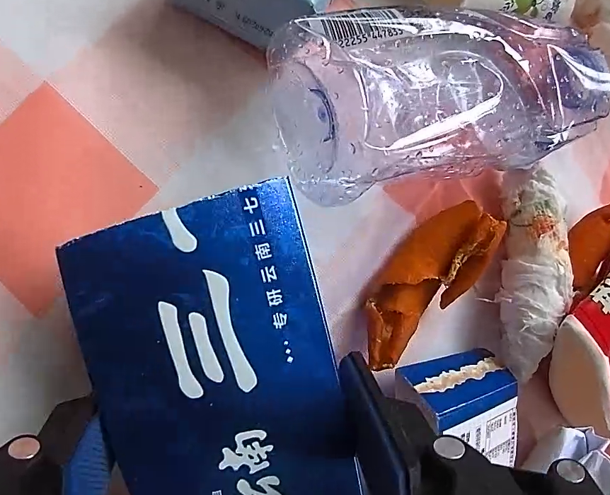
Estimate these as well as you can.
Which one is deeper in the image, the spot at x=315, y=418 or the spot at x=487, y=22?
The spot at x=487, y=22.

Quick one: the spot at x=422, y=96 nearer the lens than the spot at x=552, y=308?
Yep.

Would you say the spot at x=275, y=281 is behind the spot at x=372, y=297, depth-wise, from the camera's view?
Nope.

